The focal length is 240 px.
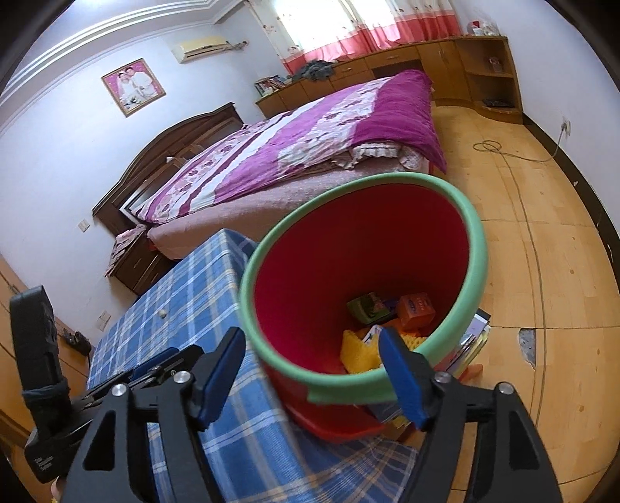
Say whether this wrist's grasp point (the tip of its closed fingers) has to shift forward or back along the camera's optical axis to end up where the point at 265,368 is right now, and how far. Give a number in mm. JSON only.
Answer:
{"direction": "forward", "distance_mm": 91}

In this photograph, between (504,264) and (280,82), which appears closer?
(504,264)

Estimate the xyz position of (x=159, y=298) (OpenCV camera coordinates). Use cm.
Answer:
(-32.0, 6.3, 42.7)

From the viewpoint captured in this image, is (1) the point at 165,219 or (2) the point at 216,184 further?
(1) the point at 165,219

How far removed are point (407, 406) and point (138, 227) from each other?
2132mm

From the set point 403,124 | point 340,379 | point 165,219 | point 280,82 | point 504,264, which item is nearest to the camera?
point 340,379

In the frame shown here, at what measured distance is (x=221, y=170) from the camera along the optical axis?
140.4 centimetres

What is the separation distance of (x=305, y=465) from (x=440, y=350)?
0.443 ft

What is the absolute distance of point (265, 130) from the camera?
169.4 centimetres

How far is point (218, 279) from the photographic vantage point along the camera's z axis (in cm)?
35.6

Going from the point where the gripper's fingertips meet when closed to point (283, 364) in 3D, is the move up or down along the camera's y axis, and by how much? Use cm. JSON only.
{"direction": "down", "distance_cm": 4.0}

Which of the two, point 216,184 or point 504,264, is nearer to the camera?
point 504,264

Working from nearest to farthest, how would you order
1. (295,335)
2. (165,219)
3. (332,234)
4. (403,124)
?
1. (295,335)
2. (332,234)
3. (403,124)
4. (165,219)

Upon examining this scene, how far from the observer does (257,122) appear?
2.85 m

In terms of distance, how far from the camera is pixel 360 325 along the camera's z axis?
16.44 inches

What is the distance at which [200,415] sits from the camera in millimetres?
60

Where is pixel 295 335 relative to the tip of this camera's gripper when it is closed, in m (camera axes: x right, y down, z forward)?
(-0.021, 0.049, 0.168)

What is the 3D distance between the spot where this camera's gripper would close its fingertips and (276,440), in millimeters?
110

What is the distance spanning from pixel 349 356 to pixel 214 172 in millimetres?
1585

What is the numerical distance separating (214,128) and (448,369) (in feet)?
9.75

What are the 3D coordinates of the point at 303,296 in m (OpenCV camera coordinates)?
(-0.010, 0.040, 0.340)

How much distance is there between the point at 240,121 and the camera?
2513 millimetres

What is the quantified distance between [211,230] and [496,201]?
53.43 inches

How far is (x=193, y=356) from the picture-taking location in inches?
6.45

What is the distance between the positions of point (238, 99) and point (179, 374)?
355.7 cm

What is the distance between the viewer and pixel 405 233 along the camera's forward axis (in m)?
0.30

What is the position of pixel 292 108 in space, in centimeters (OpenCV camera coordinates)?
(-25.4, -219.0, 269.3)
